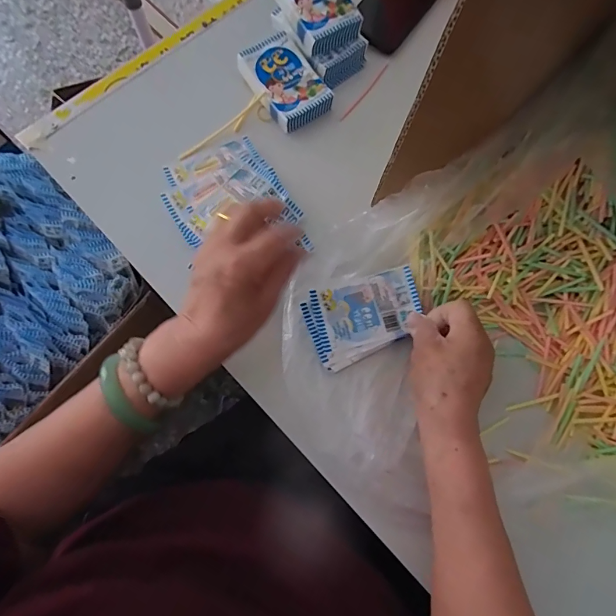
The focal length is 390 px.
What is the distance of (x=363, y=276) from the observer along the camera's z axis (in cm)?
40.3

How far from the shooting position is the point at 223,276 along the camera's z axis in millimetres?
288

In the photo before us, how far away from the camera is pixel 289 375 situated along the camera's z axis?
15.41 inches

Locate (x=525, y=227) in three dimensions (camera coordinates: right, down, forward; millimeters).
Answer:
(220, -82, 398)

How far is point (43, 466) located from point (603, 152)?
1.799 ft

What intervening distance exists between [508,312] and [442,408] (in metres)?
0.17

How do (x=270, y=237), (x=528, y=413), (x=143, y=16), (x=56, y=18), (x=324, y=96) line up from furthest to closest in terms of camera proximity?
1. (x=56, y=18)
2. (x=143, y=16)
3. (x=324, y=96)
4. (x=528, y=413)
5. (x=270, y=237)

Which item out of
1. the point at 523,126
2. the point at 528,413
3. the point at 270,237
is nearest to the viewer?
the point at 270,237

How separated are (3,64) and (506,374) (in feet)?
5.66

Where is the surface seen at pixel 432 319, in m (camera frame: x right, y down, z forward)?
(0.117, 0.011, 0.371)

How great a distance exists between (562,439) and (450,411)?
15.4 centimetres

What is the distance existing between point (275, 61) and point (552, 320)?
0.42 m

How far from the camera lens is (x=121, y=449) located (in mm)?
332

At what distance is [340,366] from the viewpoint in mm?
390

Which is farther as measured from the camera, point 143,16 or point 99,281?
point 143,16

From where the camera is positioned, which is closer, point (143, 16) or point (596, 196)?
point (596, 196)

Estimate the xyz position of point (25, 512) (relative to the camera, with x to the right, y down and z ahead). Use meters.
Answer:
(-0.215, 0.155, 0.299)

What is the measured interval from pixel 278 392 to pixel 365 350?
0.314 ft

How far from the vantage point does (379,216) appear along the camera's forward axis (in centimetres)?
38.3

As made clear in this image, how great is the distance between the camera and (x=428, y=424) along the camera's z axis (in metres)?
0.31

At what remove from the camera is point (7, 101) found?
49.44 inches

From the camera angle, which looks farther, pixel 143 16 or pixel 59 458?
pixel 143 16

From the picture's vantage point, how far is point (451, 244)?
1.324ft
